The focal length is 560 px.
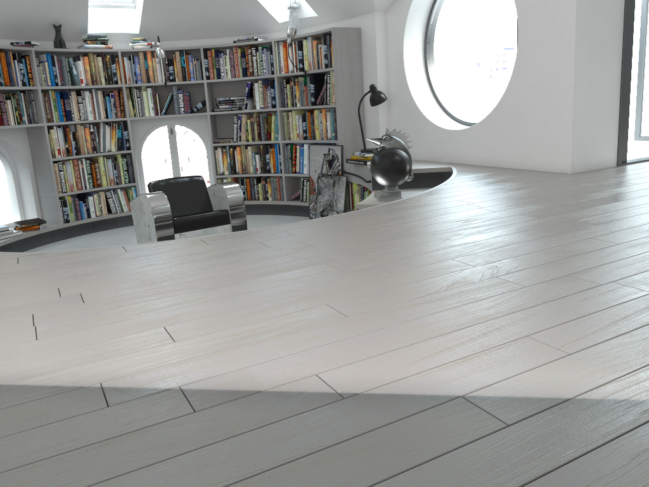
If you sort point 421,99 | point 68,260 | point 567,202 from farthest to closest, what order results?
1. point 421,99
2. point 567,202
3. point 68,260

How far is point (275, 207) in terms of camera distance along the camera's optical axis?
6.88 m

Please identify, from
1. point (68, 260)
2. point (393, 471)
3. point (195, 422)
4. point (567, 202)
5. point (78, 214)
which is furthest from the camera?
point (78, 214)

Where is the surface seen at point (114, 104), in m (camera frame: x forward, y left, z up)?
(6.54, 2.44, 1.42)

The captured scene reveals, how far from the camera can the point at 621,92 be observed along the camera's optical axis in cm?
419

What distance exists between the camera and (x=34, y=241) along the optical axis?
233 inches

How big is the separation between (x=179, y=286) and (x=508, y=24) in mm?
33182

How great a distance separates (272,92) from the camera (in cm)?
662

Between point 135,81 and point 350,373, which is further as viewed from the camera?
point 135,81

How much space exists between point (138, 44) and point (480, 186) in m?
4.63

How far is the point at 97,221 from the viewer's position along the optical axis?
6.55 m

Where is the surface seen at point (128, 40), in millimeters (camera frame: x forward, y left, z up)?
(6750, 2357, 2238)

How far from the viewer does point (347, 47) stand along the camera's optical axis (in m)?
5.86

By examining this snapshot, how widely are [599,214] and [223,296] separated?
1.91 metres

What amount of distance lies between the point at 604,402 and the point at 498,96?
23.7m

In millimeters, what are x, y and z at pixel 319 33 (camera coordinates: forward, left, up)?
(5997, 51, 2056)

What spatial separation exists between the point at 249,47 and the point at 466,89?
18.3 meters

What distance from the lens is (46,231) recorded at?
6.06 meters

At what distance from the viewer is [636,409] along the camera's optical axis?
1076 millimetres

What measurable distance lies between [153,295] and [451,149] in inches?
149

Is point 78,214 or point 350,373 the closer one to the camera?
point 350,373

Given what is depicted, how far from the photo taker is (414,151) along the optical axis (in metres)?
5.64

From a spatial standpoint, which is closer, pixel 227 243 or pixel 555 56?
pixel 227 243
